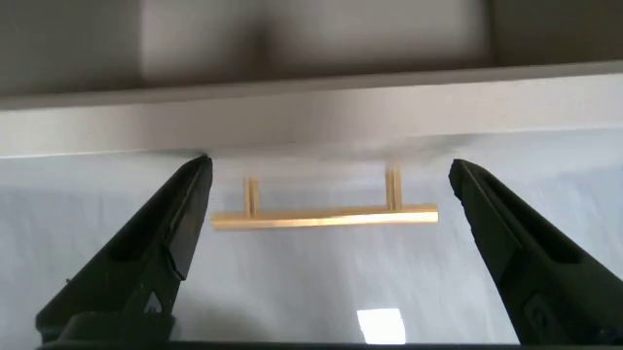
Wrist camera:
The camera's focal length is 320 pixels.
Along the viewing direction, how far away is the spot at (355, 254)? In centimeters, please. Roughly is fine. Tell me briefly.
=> 29 cm or so.
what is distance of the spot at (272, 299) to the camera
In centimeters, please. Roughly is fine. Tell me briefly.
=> Depth: 29 cm.
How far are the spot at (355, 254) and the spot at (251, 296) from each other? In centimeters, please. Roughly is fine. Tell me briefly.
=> 10 cm
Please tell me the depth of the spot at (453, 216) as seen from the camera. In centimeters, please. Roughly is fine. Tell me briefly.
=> Around 29 cm.
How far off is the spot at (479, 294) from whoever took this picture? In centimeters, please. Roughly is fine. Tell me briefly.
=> Estimated at 28 cm.
